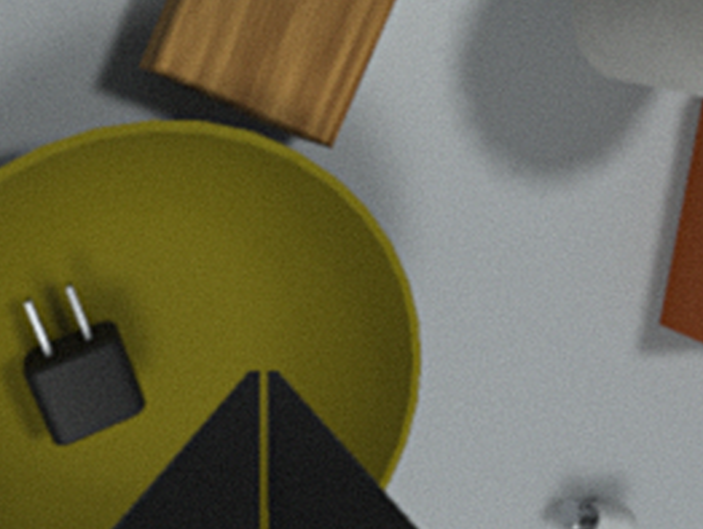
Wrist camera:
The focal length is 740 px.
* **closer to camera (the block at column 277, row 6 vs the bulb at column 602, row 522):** the block
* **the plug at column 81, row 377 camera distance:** 219 millimetres
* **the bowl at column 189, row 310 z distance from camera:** 251 millimetres
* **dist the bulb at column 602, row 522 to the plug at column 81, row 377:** 233 millimetres
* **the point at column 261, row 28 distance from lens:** 208 millimetres
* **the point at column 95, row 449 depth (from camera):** 250 millimetres
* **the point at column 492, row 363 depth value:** 314 millimetres
